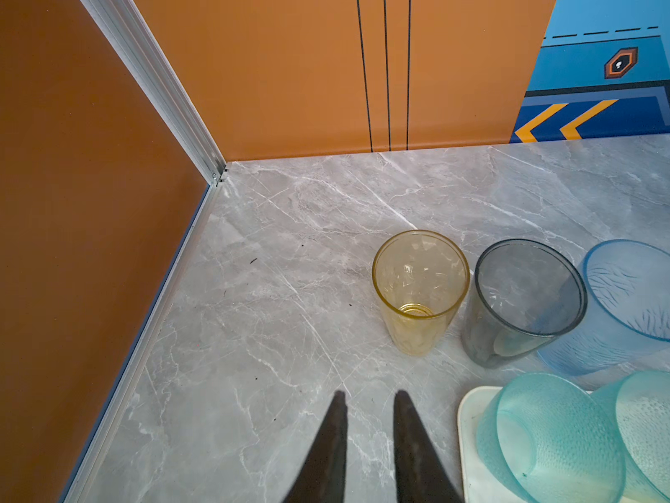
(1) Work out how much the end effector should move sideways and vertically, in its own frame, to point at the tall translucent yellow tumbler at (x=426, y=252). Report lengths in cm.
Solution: Right by 5.9 cm, down by 4.2 cm.
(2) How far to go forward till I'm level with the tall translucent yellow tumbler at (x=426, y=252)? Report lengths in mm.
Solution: 185 mm.
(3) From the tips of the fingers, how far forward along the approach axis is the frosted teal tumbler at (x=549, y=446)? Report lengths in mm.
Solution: 87 mm.
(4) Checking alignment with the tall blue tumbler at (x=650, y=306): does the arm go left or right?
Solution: Right.
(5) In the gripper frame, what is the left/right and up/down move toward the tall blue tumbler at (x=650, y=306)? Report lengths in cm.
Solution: Right by 24.6 cm, down by 6.6 cm.
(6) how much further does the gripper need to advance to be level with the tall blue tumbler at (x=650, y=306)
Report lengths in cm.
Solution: 13.3 cm.
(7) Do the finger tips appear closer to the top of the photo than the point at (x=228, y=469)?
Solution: Yes.
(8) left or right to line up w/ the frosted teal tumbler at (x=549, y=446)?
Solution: Right.
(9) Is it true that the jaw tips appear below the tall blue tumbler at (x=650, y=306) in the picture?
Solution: Yes.
